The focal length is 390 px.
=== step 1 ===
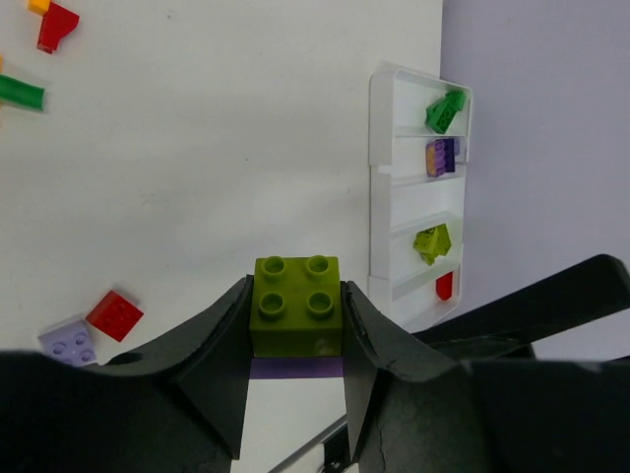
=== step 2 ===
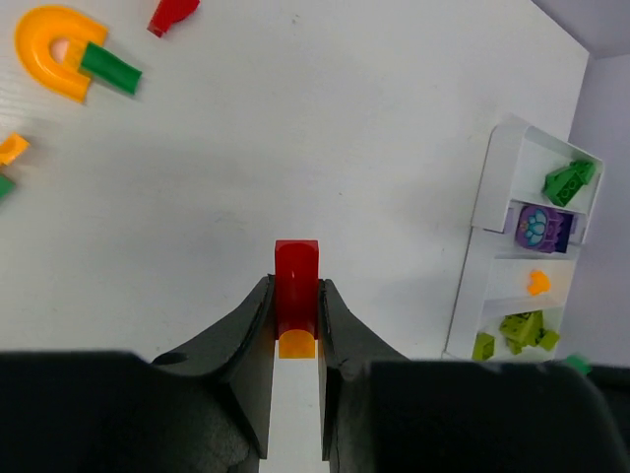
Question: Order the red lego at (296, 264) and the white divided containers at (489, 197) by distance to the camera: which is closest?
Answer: the red lego

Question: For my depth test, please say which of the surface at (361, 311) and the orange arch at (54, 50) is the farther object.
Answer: the surface at (361, 311)

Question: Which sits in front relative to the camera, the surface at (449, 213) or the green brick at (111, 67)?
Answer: the green brick at (111, 67)

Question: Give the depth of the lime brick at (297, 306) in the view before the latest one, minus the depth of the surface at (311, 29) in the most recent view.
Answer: -19 centimeters

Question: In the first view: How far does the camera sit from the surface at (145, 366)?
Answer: 6 centimeters

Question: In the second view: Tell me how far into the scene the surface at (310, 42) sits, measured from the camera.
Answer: 32 centimeters

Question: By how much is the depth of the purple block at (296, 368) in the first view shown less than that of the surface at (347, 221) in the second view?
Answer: 24 centimeters

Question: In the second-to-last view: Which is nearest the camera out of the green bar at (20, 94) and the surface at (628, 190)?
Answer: the green bar at (20, 94)

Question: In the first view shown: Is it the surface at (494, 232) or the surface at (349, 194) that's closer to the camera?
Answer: the surface at (349, 194)

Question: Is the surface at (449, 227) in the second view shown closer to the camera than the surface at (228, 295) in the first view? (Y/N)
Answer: N

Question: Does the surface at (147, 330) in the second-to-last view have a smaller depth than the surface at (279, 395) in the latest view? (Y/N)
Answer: N

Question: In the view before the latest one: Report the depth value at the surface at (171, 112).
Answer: 36 centimeters

